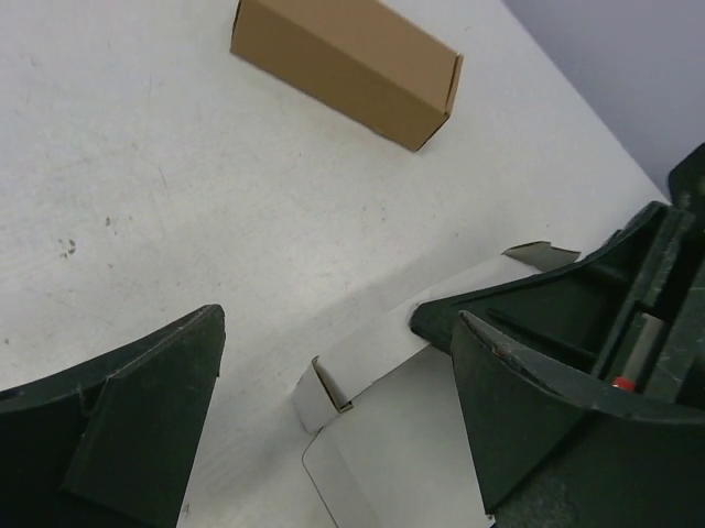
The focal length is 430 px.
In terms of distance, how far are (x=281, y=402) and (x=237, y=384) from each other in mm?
28

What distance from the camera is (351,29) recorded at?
13.40 inches

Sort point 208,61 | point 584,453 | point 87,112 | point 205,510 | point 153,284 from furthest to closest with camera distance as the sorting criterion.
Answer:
point 208,61
point 87,112
point 153,284
point 205,510
point 584,453

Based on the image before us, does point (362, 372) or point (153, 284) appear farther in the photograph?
point (153, 284)

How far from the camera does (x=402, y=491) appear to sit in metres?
0.261

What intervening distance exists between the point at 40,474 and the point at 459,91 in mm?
487

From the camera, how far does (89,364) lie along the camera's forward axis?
0.093 m

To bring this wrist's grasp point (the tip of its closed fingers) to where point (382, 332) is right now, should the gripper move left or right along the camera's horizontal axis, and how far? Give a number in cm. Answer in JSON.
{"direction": "right", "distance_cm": 2.0}

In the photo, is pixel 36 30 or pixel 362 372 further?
pixel 36 30

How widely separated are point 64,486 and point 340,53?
12.93 inches

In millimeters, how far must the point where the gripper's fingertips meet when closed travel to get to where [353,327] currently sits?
145

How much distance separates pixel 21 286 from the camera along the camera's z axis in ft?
0.721

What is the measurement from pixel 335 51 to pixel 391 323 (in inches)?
8.98

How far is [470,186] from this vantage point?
0.406 m

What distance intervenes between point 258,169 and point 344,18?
0.478 feet

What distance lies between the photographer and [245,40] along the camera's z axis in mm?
333

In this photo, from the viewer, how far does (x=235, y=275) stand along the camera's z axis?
0.271 metres

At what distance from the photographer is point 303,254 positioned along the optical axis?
29.9cm

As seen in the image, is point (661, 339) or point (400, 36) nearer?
point (661, 339)

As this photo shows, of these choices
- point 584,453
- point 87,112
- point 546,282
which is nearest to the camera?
point 584,453

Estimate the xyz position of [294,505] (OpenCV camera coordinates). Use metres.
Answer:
(-0.030, 0.128, 0.232)

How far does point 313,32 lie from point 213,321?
0.266 meters

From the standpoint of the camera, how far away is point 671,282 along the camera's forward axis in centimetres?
17.6

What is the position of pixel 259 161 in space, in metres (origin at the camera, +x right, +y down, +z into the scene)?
(-0.066, -0.079, 0.315)

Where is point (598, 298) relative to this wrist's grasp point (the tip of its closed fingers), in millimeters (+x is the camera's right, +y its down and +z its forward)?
(116, -4, 43)

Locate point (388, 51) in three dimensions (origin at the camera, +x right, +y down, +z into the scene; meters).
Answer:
(0.031, -0.177, 0.349)

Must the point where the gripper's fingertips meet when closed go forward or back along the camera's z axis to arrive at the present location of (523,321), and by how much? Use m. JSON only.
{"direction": "forward", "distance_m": 0.045}
